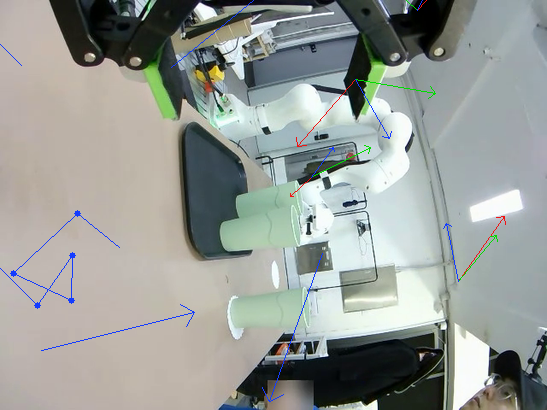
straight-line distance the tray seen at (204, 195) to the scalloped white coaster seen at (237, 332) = 1.0 ft
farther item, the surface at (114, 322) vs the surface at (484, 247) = the surface at (484, 247)
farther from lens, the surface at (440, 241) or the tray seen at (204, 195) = the surface at (440, 241)
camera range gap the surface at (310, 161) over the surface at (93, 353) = 14.0 ft
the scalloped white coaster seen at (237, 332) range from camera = 2.1 ft
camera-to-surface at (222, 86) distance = 4.1 ft
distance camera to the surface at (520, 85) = 5.4 ft
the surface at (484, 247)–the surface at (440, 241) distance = 4.1 ft
